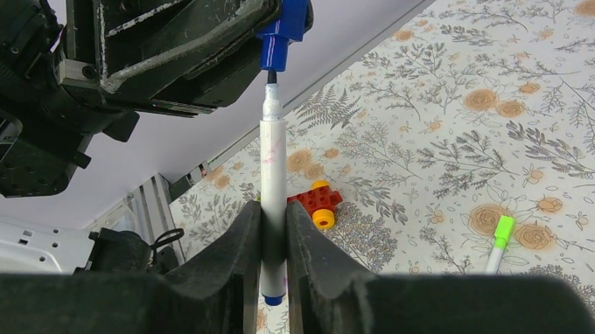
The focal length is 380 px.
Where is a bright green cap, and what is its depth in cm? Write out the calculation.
Pixel: (502, 233)
Endpoints: (498, 248), (508, 217)
Span in the image = √((508 − 498)² + (248 − 217)²) = 33 px
Actual span ≈ 3.2 cm
Distance from the camera = focal length × actual span / span in the image = 380 × 3.2 / 33 = 36.8 cm
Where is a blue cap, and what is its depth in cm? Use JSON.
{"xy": [273, 302], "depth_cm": 13.8}
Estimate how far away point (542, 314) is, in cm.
3.2
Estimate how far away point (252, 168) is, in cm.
63.1
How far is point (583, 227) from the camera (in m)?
0.346
